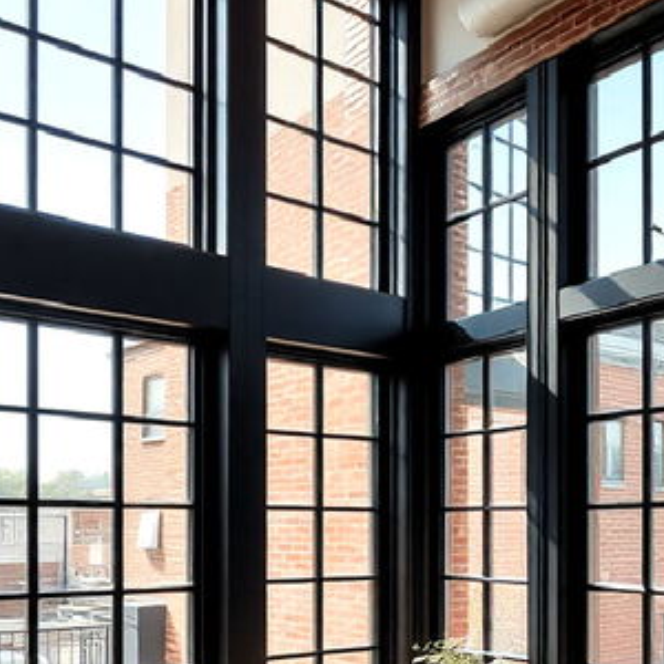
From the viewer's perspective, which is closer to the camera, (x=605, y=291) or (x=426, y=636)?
(x=605, y=291)

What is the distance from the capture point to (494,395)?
17.9ft

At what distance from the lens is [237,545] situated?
4.96 meters

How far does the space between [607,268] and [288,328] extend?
1.68 metres

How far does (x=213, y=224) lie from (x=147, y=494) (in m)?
1.38

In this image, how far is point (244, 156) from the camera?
525 cm

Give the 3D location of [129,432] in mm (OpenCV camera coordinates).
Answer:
(-942, 491, 4951)

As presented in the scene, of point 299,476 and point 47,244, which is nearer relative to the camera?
point 47,244

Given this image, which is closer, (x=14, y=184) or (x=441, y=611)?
(x=14, y=184)

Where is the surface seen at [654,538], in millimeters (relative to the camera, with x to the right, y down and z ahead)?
(1494, 961, 4454)

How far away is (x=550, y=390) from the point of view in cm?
496

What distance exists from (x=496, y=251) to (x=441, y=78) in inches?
42.9

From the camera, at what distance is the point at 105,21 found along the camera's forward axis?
5.12 meters

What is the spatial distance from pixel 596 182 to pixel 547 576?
2.01m

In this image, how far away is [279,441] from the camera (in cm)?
546

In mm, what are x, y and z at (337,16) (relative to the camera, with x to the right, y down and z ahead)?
(60, -1808, 5999)

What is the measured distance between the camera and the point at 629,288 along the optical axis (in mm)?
4583

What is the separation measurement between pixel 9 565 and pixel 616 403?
2.86 m

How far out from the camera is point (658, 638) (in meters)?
4.38

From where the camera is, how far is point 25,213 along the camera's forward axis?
4.61 meters

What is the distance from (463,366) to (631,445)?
4.37 ft
